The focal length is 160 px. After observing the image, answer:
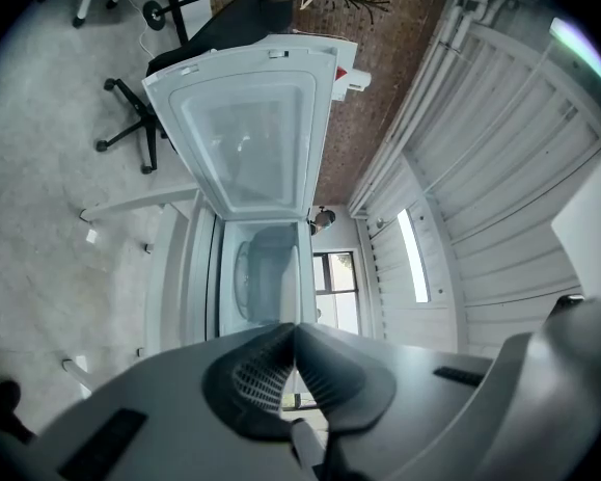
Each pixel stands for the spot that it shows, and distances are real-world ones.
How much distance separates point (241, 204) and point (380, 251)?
2729 millimetres

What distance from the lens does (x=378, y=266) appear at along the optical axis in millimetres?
2627

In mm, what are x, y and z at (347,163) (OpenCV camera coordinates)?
(693, -1137, 2159)

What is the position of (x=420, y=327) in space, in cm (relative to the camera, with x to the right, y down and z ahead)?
(154.3, 109.2, 156.2)

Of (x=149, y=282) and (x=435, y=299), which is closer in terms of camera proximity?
(x=149, y=282)

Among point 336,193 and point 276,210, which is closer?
point 276,210

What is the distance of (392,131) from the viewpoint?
1529 millimetres

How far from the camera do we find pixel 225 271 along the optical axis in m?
0.32

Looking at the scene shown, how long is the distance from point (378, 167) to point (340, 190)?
0.86 m

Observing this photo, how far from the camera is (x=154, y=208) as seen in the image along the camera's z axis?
0.76 metres

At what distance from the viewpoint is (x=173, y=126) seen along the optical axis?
0.14m

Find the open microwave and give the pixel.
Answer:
(262, 263)

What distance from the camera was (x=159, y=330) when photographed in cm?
27.0

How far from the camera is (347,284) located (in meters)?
2.86

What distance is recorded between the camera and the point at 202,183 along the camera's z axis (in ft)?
0.77

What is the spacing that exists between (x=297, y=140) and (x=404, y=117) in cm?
198.8

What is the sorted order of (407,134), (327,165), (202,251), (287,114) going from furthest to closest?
(327,165) → (407,134) → (202,251) → (287,114)

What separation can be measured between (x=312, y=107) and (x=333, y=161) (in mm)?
2243
